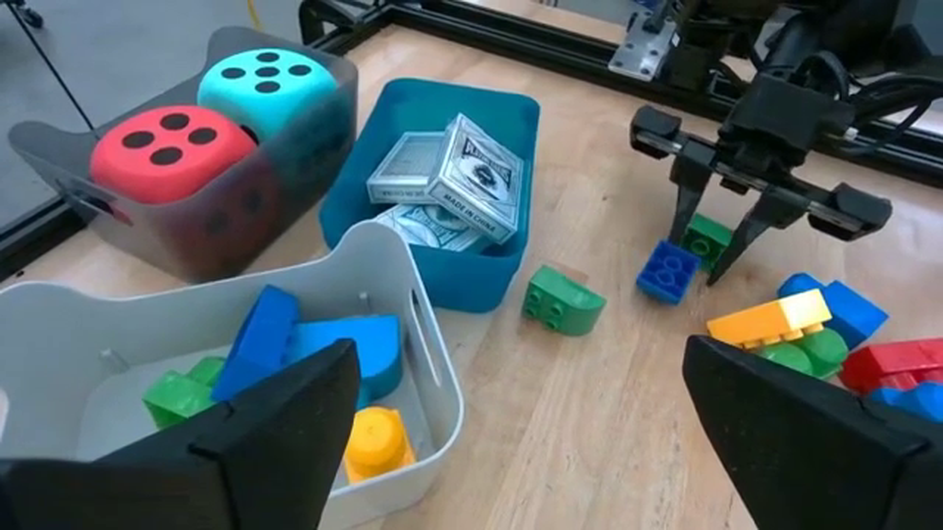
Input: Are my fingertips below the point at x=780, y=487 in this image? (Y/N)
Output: N.
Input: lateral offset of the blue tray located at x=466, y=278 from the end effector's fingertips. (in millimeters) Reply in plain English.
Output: Seen from the wrist camera, the blue tray located at x=466, y=278 is offset from the fingertips by 16 mm left.
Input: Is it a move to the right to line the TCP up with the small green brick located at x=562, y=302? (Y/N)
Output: Y
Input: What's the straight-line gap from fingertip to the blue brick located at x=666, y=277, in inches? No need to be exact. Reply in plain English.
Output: The separation between the fingertips and the blue brick located at x=666, y=277 measures 10 in.
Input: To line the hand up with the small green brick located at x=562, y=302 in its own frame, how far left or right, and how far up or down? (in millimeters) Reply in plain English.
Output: To line the gripper up with the small green brick located at x=562, y=302 in its own frame, it should move 45 mm right and 68 mm down.
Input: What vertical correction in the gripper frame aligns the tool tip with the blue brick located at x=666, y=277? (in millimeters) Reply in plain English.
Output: The gripper's vertical error to the blue brick located at x=666, y=277, expressed in its own frame, is 64 mm down.
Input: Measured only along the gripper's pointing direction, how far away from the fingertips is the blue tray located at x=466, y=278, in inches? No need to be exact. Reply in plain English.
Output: In the gripper's forward direction, the gap from the tips to the blue tray located at x=466, y=278 measures 7 in.
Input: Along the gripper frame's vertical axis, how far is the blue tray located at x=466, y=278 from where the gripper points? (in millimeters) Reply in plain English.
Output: In the tool frame, the vertical correction needed to align with the blue tray located at x=466, y=278 is 51 mm down.
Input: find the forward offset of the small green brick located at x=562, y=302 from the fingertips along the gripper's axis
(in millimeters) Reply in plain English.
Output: Moving straight along its axis, the tool tip reaches the level of the small green brick located at x=562, y=302 after 183 mm.
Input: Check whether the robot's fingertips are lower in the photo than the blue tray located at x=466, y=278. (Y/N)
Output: Y.
